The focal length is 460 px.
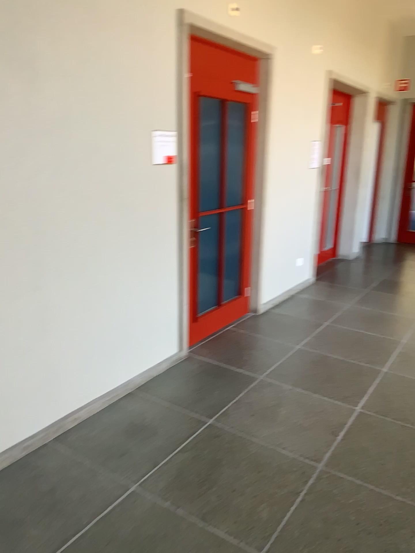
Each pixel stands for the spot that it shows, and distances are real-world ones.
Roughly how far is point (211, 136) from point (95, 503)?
2.68m

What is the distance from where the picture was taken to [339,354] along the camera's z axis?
3.73 meters

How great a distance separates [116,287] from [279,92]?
2.51m

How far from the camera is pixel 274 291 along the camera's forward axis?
4.84m

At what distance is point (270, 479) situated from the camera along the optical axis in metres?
2.30

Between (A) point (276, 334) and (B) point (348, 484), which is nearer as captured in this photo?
(B) point (348, 484)

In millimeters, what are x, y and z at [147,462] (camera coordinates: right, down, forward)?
(-311, 1002, 2395)

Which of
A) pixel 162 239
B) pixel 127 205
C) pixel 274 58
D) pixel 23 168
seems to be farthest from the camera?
pixel 274 58

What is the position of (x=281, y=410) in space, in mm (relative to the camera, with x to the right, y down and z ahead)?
(472, 889, 2910)

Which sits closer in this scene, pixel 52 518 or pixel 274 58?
pixel 52 518

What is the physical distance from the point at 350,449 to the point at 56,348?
173cm

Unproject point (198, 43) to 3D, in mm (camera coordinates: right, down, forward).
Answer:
(-56, -1631, 3291)

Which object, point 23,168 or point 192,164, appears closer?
point 23,168

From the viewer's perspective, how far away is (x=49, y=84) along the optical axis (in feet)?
7.41

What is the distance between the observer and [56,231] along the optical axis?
96.1 inches

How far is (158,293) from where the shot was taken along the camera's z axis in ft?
10.7

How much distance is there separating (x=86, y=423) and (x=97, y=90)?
6.25 feet

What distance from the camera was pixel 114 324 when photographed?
2930 millimetres

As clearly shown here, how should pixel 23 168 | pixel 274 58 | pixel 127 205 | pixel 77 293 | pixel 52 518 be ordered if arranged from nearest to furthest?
pixel 52 518 < pixel 23 168 < pixel 77 293 < pixel 127 205 < pixel 274 58

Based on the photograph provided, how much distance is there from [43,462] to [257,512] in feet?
3.67

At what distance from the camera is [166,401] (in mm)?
2975

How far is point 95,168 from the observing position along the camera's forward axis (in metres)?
2.59

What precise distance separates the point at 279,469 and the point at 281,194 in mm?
2847
